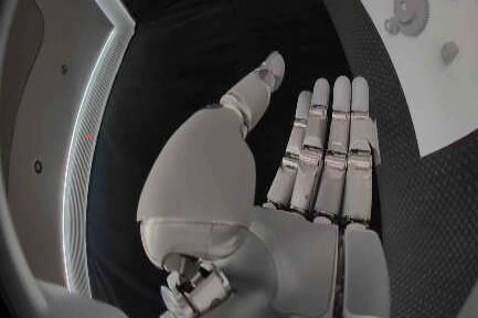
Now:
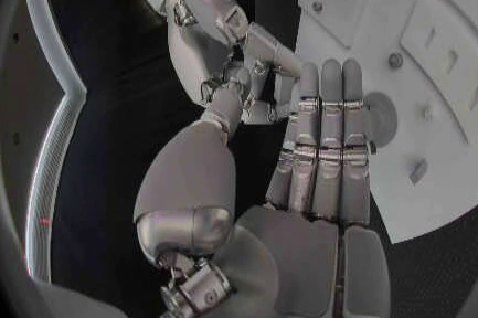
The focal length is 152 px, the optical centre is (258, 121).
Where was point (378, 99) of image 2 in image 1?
out of view
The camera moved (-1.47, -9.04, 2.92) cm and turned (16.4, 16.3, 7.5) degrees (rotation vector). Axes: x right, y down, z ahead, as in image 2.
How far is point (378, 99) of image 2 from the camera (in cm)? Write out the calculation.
Same point in image 1: out of view, so can't triangulate
Estimated depth ≈ 15.0 cm
